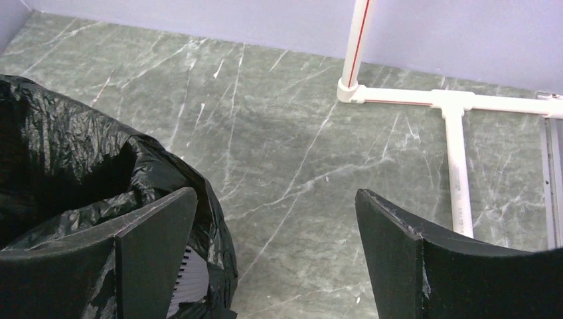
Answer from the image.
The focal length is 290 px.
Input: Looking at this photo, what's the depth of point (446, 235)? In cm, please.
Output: The depth of point (446, 235) is 8.4cm.
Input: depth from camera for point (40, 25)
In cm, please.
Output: Along the camera's viewing axis, point (40, 25) is 66.7cm out.
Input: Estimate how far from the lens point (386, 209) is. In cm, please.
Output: From the lens, point (386, 209) is about 10.9cm away.
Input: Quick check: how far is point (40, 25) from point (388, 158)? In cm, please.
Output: Going straight from point (40, 25) to point (388, 158) covers 83.1cm.
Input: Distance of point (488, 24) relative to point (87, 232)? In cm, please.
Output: Point (87, 232) and point (488, 24) are 56.5cm apart.
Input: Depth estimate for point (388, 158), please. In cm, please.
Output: In this image, the depth of point (388, 158) is roughly 49.2cm.
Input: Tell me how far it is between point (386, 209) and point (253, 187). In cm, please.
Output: distance from point (386, 209) to point (253, 187) is roughly 39.0cm
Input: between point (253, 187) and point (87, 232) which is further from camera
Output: Seen from the camera, of point (253, 187) and point (87, 232) the further one is point (253, 187).
